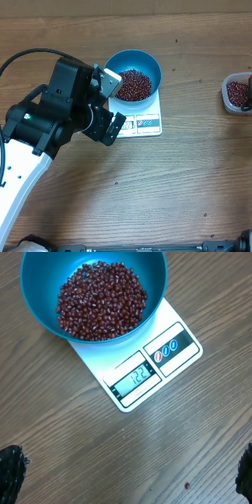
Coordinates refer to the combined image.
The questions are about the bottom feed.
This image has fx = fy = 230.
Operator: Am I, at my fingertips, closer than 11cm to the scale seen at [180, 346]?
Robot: no
